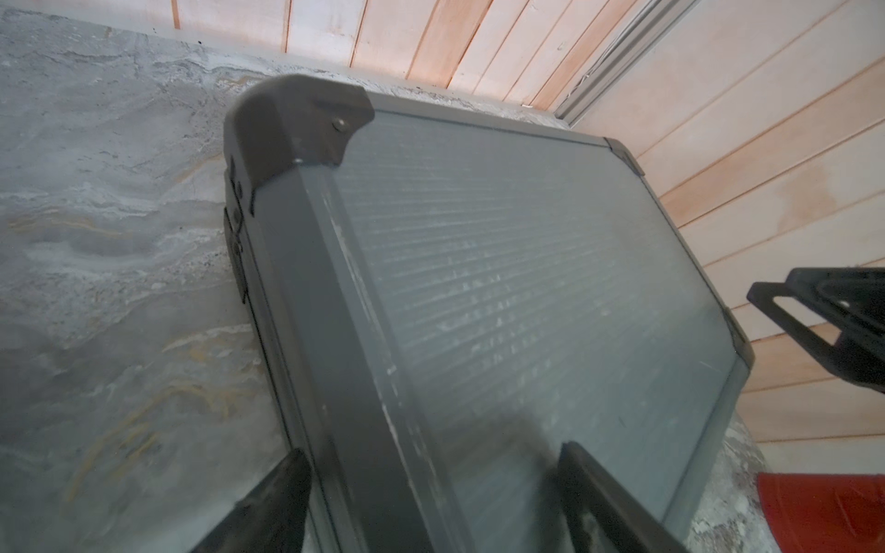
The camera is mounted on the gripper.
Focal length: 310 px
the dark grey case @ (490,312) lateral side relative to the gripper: right
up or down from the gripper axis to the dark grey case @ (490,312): up
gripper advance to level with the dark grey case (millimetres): 29
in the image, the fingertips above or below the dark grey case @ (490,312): below
